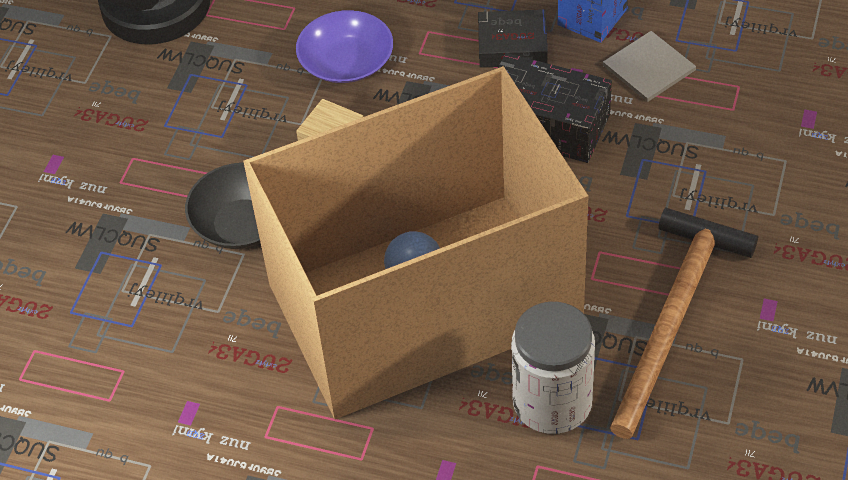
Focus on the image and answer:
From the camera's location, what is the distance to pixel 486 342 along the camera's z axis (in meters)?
1.858

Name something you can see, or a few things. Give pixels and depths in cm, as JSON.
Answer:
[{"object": "bowl", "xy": [344, 46], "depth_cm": 217.7}, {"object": "box", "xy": [512, 36], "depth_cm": 214.1}]

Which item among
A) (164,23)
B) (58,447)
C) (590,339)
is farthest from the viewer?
(164,23)

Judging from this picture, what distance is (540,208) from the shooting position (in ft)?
6.205

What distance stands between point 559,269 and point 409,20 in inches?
20.81

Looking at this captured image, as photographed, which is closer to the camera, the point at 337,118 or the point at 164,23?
the point at 337,118

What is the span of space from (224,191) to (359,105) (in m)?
0.211

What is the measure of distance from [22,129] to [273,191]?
0.453 metres

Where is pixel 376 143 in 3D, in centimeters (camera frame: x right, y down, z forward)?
(-5.1, -10.4, 184.6)

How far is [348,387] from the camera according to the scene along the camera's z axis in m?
1.810

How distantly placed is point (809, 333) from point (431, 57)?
0.602m

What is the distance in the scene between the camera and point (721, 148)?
6.718 feet

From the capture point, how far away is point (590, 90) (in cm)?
203.0

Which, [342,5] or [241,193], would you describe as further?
[342,5]

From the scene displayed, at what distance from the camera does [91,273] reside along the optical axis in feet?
6.505

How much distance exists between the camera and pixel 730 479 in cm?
177.6

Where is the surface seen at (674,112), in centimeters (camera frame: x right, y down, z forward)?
(30.5, -15.5, 208.6)

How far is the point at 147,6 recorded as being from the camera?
2.152 m
